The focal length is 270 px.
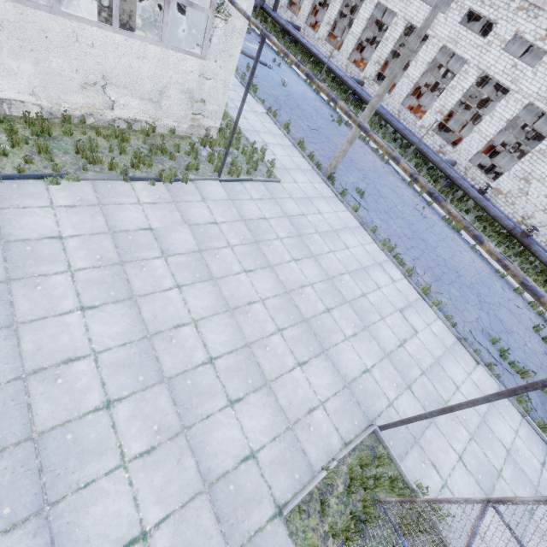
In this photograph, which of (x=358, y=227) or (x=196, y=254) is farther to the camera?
(x=358, y=227)

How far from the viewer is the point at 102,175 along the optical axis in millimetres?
7723

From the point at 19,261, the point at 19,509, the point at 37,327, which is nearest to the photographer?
the point at 19,509

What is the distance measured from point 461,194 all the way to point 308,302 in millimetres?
22843

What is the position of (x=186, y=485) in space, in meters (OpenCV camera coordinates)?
(-1.46, 3.59, 4.62)

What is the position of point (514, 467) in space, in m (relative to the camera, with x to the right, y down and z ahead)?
(6.94, 5.57, 7.86)

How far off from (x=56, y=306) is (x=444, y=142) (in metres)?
31.0

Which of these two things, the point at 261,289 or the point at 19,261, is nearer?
the point at 19,261

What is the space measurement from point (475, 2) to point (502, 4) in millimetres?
2066

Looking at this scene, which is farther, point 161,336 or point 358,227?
point 358,227

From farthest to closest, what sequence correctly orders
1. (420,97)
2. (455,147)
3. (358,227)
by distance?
1. (420,97)
2. (455,147)
3. (358,227)

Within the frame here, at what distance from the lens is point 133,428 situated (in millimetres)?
4777

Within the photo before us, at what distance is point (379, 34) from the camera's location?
221 feet

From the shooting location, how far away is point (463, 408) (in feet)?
16.6

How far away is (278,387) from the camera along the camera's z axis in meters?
6.32

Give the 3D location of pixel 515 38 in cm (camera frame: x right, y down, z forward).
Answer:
(2609, -2527, 2945)

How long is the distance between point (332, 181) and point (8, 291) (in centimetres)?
1304

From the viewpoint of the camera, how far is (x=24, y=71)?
7.29 meters

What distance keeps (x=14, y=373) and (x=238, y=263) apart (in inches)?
205

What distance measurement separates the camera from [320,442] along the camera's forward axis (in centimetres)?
598

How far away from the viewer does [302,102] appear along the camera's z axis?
66.4 ft

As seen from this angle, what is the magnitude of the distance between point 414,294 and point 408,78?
2611cm

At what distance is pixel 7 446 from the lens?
4.04 meters
